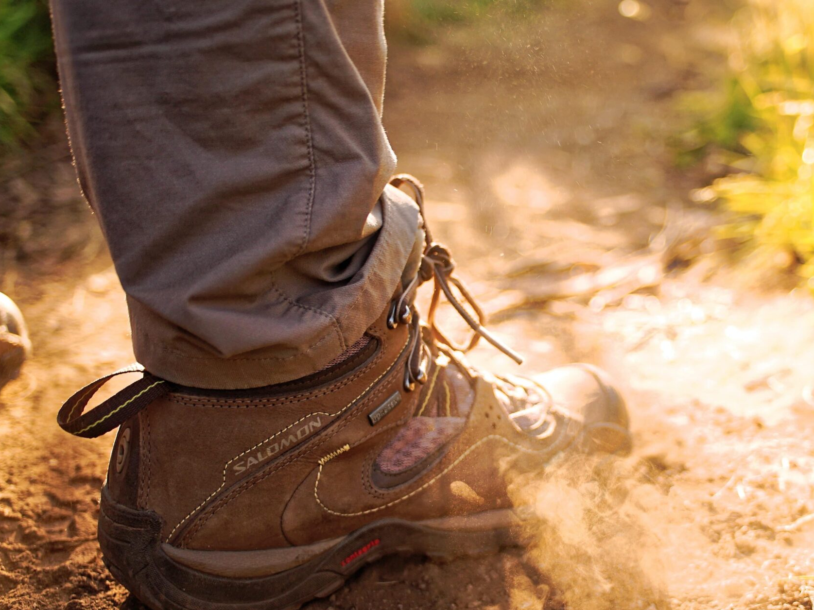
Prompt: distance from camera to point (200, 301)?
(A) 51 cm
(B) 33 cm
(C) 21 cm
Response: (B)

Prompt: The heel pull loop seen at (111, 405) and the knotted lace seen at (441, 289): which of them is farther from the lens?
(A) the knotted lace
(B) the heel pull loop
Response: (A)

Prompt: Is the boot sole seen at (276, 587) more than 60 cm from where the picture was taken?
(A) No
(B) Yes
Response: (A)

Prompt: What distance is there between the heel pull loop seen at (111, 405) and the brown suede hiking boot seen at (332, 463)?
(A) 10 cm
(B) 27 cm
(C) 19 cm
(D) 14 cm
Response: (A)

Prompt: How much distance separates the camera from the brown suede hiking boot seen at (332, 463)?
(A) 40 cm
(B) 23 cm
(C) 13 cm
(D) 7 cm
Response: (A)

Prompt: Give the depth of point (292, 582) relative to the camera.
(A) 10 cm
(B) 20 cm
(C) 40 cm
Response: (C)

